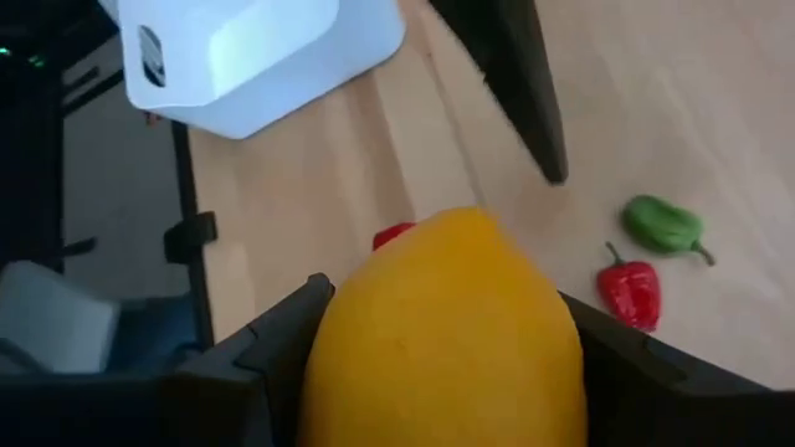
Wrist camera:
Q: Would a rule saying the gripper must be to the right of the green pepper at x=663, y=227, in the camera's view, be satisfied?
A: no
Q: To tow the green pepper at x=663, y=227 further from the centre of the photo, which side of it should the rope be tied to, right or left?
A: right
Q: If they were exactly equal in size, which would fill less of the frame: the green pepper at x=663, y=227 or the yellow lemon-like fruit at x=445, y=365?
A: the green pepper
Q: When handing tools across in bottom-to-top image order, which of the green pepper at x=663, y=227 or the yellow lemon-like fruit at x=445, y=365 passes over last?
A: the green pepper
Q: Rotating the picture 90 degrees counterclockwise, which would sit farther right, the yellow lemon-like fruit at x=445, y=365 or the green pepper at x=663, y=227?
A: the yellow lemon-like fruit
